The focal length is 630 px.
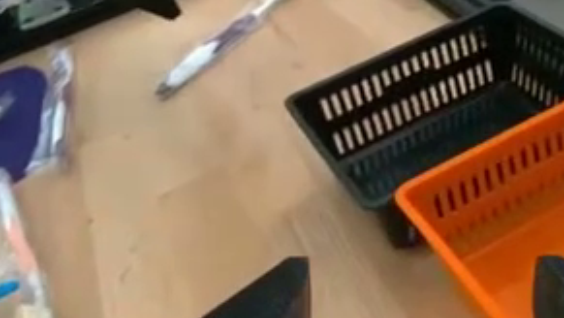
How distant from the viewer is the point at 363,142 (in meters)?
0.39

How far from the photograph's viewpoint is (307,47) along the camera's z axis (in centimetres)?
51.5

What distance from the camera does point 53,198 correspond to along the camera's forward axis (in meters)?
0.46

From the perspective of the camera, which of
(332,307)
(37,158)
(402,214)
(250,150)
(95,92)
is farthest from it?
(95,92)

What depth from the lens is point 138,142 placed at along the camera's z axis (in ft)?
1.57

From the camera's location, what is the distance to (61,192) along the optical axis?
1.506ft

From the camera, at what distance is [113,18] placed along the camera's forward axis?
665mm

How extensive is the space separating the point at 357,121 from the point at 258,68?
153 mm

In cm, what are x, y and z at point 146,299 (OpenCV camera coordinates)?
(-7.4, 7.8, 35.7)

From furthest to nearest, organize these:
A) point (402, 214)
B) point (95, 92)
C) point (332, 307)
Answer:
point (95, 92) > point (332, 307) > point (402, 214)

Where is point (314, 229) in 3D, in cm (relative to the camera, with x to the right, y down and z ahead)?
(2.0, 4.0, 35.9)

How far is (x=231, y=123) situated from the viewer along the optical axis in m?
0.47

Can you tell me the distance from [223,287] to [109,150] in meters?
0.18

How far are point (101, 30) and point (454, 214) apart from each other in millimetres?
468

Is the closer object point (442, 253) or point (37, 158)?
point (442, 253)

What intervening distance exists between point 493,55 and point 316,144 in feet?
0.47

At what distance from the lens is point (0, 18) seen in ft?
2.15

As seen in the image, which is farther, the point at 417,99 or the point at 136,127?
the point at 136,127

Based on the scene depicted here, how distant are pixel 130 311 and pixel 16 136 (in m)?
0.24

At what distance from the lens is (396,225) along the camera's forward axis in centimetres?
30.3

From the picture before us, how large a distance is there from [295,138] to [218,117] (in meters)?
0.07

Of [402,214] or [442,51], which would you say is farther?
[442,51]

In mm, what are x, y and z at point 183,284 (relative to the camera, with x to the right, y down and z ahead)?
(-54, 70, 358)
